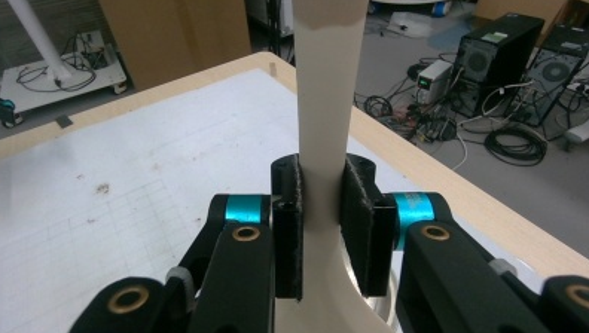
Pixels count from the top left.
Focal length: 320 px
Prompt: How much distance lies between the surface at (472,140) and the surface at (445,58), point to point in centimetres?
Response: ~78 centimetres

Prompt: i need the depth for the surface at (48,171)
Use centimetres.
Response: ~46 centimetres

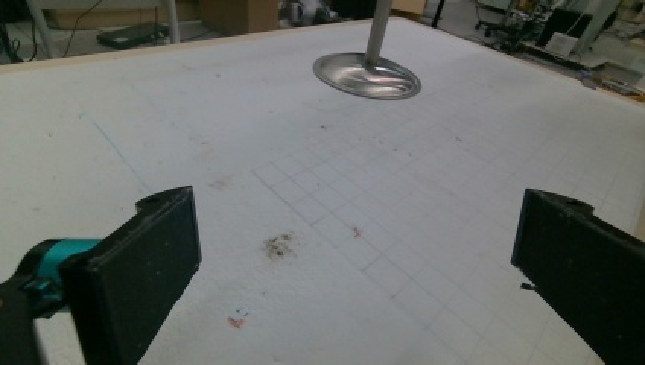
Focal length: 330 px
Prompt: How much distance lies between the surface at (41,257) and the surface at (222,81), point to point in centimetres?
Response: ~35 centimetres

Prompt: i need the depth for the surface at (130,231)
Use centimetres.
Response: ~6 centimetres

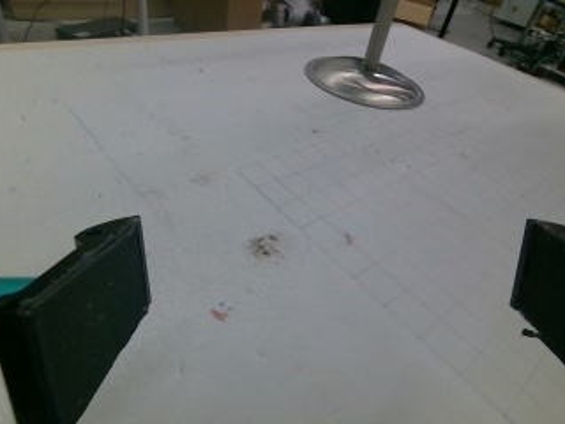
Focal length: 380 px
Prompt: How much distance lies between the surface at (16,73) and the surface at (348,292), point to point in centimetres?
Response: ~35 centimetres

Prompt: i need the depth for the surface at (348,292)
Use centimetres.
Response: ~21 centimetres

